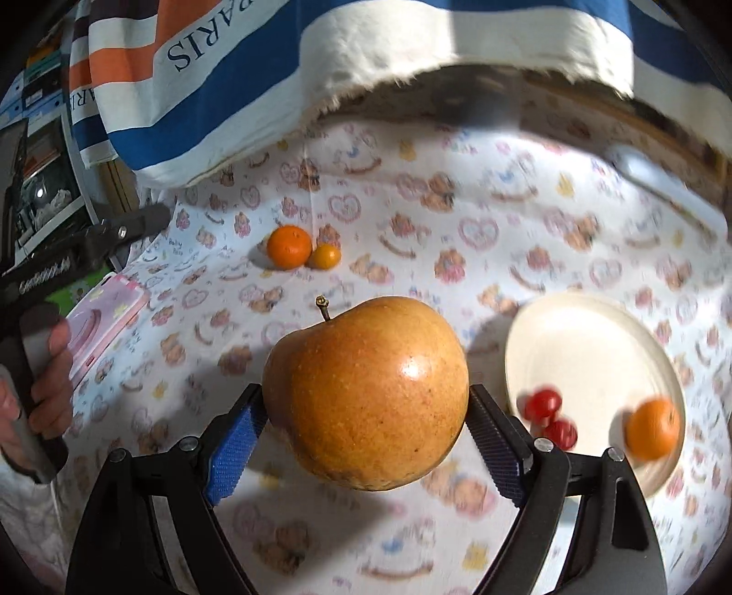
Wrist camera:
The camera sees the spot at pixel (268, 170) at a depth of 278 millimeters.
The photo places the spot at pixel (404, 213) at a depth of 251 millimeters.
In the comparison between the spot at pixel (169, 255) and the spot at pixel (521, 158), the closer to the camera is the spot at pixel (521, 158).
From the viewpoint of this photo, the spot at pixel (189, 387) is 194 millimeters away.
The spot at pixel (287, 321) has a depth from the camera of 243 millimeters.
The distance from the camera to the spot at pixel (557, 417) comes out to 142 millimeters.
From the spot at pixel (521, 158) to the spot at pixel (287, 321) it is 240 millimeters.
